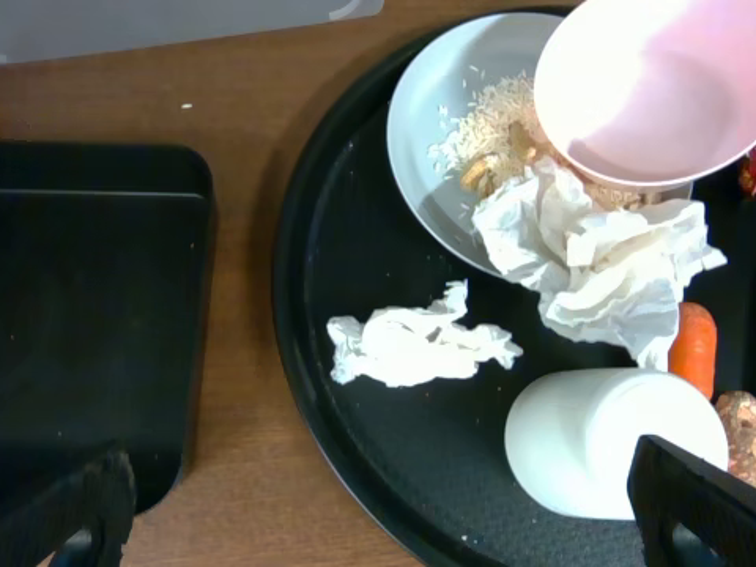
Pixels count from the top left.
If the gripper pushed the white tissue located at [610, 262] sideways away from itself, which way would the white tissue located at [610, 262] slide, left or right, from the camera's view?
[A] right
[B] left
A

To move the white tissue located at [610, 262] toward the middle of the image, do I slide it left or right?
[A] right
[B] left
B

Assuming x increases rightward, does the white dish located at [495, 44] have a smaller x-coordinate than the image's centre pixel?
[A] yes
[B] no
B

